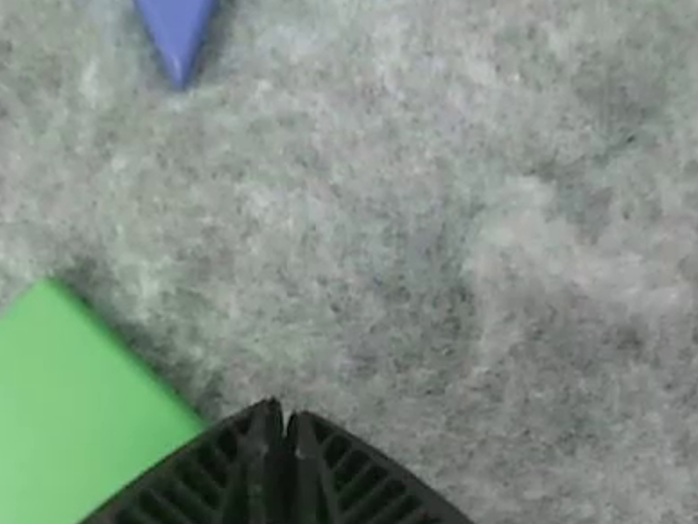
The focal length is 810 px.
Operator: Looking at this photo, what's the depth of the spot at <15, 90>? A rough figure will do.
Robot: 122 mm
Operator: Camera distance of the spot at <153, 155>? A rough figure will do.
Robot: 125 mm
Operator: For the log: distance between the spot at <15, 90> and the spot at <153, 155>? A rough figure will do.
Robot: 22 mm
Operator: What's the distance from my viewpoint to the spot at <540, 228>? A rough figure will do.
Robot: 133 mm
Operator: Estimate the distance that separates the spot at <540, 228> and the spot at <232, 341>. A rough figure will do.
Robot: 53 mm
Operator: How far does the spot at <422, 336> lie from the point of view of this shot? A rough figure will do.
Robot: 131 mm
Operator: Depth estimate for the spot at <183, 232>, please. A rough figure will do.
Robot: 126 mm
